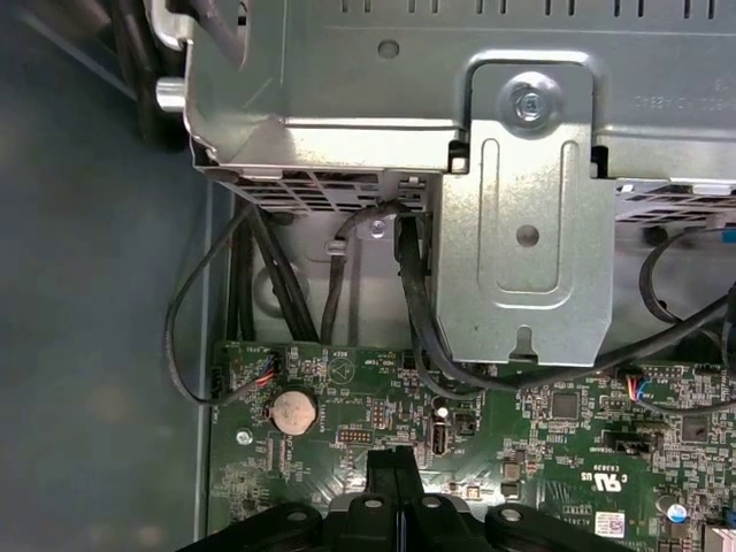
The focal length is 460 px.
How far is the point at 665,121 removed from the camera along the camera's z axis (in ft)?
0.409

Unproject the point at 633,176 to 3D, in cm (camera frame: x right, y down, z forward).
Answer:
(7.5, -2.9, 12.8)

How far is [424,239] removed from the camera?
0.477 feet

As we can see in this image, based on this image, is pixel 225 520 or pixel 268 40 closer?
pixel 268 40

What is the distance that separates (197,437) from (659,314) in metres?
0.209

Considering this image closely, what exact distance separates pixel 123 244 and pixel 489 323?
113mm

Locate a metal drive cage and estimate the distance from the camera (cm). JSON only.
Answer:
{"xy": [523, 231], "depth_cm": 12.7}

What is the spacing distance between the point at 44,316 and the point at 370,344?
0.143 meters

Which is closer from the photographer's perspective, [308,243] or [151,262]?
[151,262]

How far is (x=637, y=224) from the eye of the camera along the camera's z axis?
211 mm

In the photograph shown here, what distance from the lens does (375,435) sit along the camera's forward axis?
0.688ft

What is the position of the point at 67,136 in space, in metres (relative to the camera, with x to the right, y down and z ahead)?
(-0.075, -0.036, 0.113)

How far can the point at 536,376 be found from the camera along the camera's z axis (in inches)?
7.71

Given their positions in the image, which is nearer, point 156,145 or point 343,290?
point 156,145

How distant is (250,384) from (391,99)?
0.129m

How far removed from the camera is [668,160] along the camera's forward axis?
0.127 metres

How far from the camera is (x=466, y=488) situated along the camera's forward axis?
20.7 cm

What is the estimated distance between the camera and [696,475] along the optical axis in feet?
0.664
